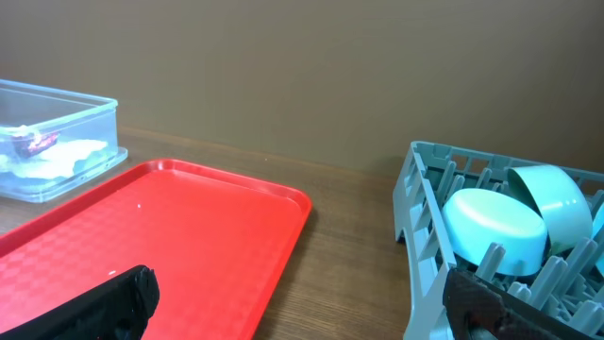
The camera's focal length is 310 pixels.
Q: Is the rack near (420, 217) less than 0.4 m from where the fingers end?
1) Yes
2) No
A: 1)
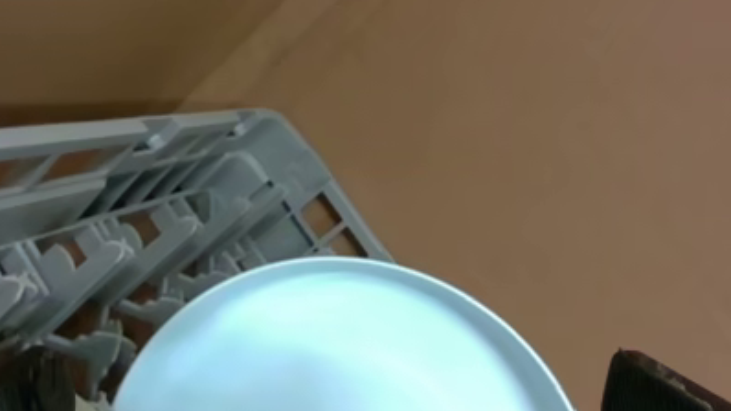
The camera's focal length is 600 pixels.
Q: Is the plate near (340, 380) less than 0.3 m from where the fingers end?
1) No
2) Yes
A: 2)
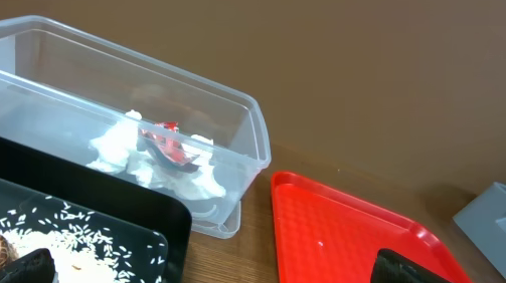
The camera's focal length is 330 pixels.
Q: Is the black tray near (97, 195) less than 0.61 m from where the fingers end?
1) Yes
2) No
A: 1)
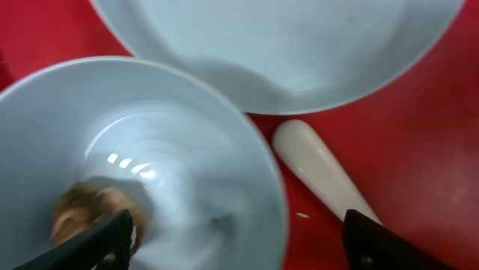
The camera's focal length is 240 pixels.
Q: Is the white spoon near (322, 176) less than 0.1 m from where the fingers end?
1) No
2) Yes
A: 2)
